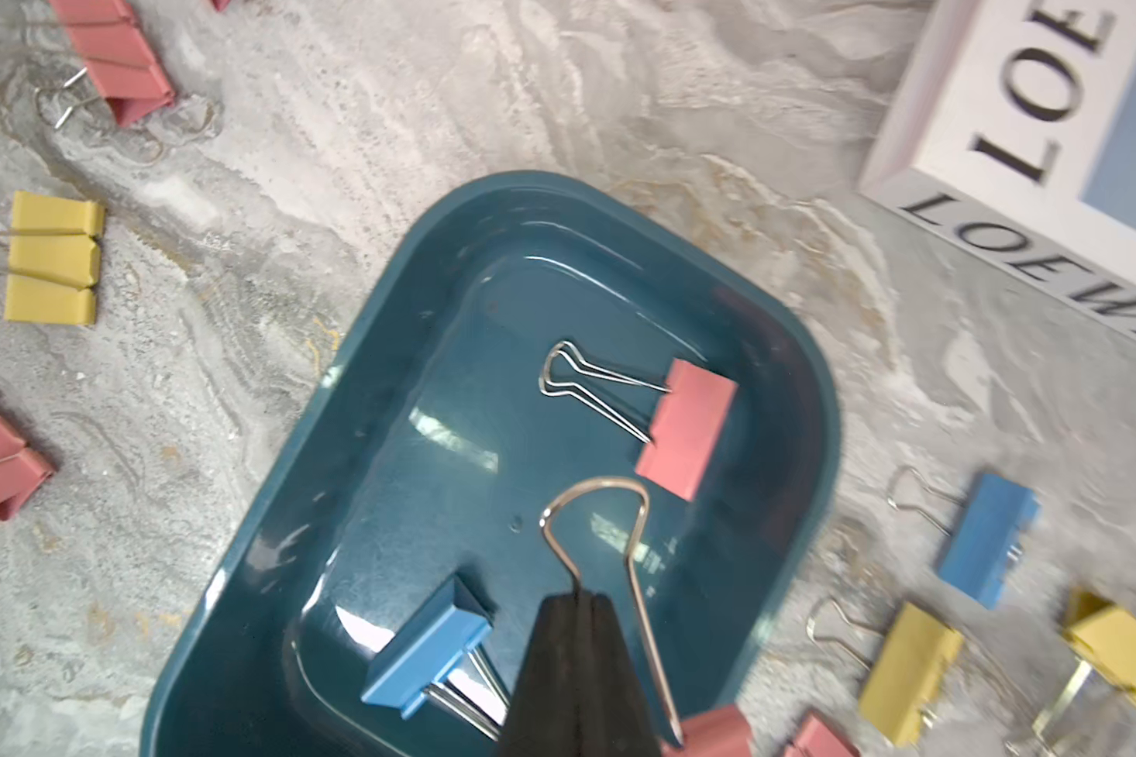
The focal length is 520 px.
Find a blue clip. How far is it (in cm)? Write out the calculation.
Position in the image: (984, 549)
Opposite edges: (965, 593), (1014, 483)
Size in the image = √((1014 − 965)² + (593 − 483)²) = 120 px
Actual size ≈ 5.1 cm
Distance = focal length × actual size / size in the image = 520 × 5.1 / 120 = 22.1 cm
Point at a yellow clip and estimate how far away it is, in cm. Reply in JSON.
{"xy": [1113, 643], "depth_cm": 22.9}
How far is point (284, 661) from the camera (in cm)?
21.9
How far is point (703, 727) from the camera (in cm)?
10.2
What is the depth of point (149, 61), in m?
0.235
